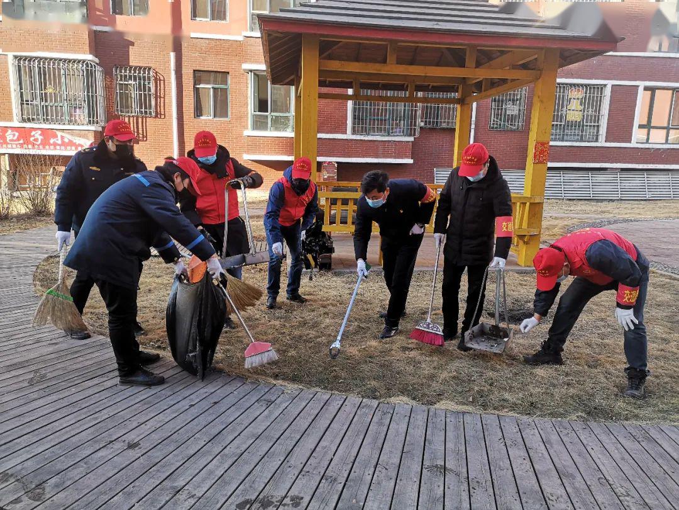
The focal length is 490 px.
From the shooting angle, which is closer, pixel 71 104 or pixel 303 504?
pixel 303 504

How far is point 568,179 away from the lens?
57.1ft

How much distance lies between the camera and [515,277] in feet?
22.0

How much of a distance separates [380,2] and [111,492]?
6.53 m

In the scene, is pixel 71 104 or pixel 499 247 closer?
pixel 499 247

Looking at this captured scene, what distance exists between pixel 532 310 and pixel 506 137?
13027 mm

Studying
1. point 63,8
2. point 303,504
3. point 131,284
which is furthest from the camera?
point 63,8

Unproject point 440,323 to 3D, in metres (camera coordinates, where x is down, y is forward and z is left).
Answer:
(0.67, 4.89, -1.00)

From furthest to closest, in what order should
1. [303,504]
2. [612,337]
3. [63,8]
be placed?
[63,8] → [612,337] → [303,504]

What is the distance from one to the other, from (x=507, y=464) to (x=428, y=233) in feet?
24.6

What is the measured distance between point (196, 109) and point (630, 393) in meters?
15.3

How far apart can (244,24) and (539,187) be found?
1249 centimetres

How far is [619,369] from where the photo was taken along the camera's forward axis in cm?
381

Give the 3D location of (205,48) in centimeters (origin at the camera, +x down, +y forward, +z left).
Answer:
(-651, 1560, 421)

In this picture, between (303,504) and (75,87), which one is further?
(75,87)

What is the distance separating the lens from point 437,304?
5.59 meters

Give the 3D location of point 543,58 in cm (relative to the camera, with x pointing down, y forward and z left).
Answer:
(-248, 626, -258)

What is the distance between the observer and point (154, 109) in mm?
15648

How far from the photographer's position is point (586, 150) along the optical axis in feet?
57.3

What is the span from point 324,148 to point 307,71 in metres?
9.65

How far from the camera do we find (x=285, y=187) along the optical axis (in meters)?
4.97

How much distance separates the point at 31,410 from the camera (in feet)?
9.23

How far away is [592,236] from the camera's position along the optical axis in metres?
3.17
